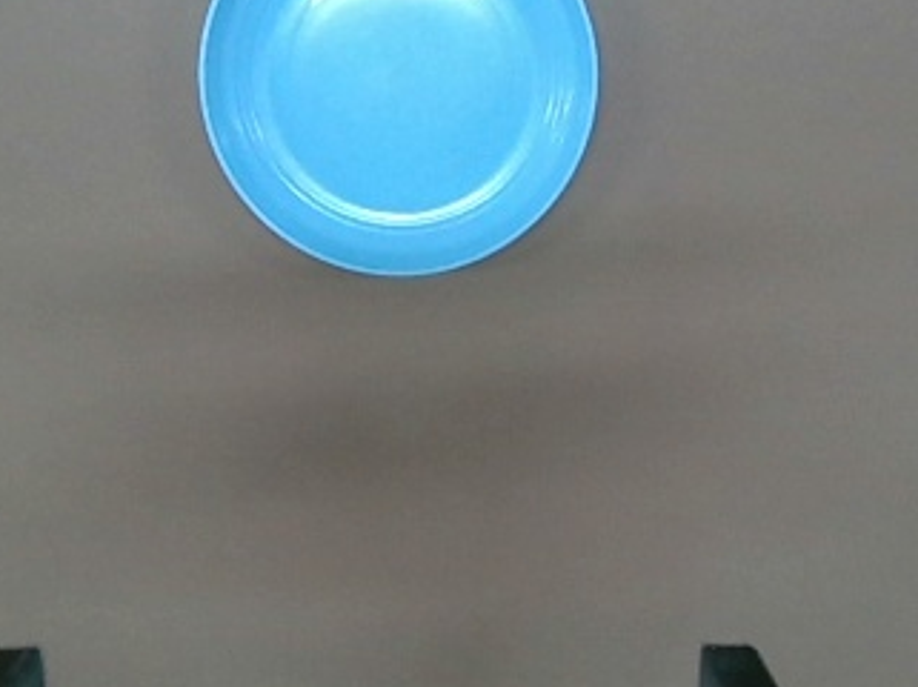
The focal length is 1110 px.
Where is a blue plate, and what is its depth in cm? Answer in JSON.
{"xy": [396, 35], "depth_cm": 56.2}
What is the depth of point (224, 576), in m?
0.631
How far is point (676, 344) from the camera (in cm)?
60.6
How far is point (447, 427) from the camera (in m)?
0.614
